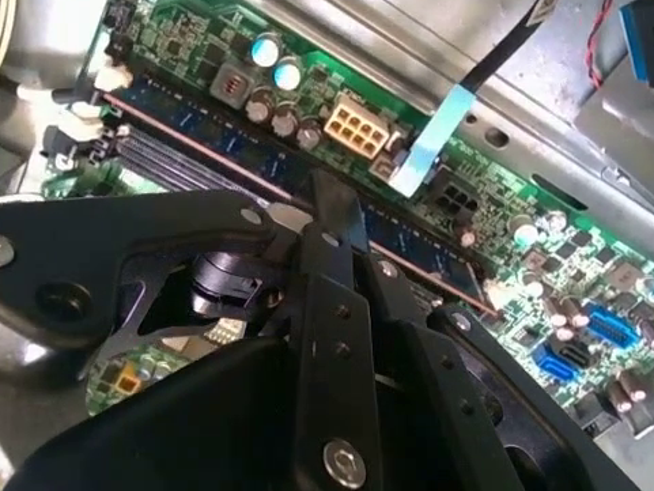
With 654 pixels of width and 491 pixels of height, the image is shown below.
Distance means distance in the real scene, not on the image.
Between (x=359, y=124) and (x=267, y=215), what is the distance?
0.194ft

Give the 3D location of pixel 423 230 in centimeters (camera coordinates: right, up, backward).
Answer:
(3.3, 0.5, -18.4)

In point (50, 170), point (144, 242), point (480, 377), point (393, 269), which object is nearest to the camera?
point (144, 242)

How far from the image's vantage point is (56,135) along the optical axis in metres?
0.179

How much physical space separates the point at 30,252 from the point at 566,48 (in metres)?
0.168

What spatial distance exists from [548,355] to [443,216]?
0.244ft

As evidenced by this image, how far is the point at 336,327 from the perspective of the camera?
0.088m

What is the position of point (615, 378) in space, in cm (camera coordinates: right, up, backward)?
(11.7, -5.4, -22.5)

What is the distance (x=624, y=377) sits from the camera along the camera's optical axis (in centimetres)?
22.1

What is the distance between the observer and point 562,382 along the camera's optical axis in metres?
0.227

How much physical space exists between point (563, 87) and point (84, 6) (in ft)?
0.524

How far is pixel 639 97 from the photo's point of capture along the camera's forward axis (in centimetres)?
15.5

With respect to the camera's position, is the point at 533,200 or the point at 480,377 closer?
the point at 480,377

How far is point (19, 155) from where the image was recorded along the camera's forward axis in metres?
0.192

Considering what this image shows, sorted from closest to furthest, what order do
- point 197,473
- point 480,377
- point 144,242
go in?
point 197,473, point 144,242, point 480,377

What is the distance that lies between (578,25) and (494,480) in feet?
0.493

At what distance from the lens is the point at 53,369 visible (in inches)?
2.58

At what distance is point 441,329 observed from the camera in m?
0.116

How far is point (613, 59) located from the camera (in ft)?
0.565

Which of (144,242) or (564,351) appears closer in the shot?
(144,242)

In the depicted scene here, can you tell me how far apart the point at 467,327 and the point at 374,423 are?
51 millimetres

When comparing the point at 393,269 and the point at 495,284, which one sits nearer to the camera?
the point at 393,269

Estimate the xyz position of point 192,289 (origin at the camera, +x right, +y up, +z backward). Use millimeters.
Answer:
(-27, -9, -107)
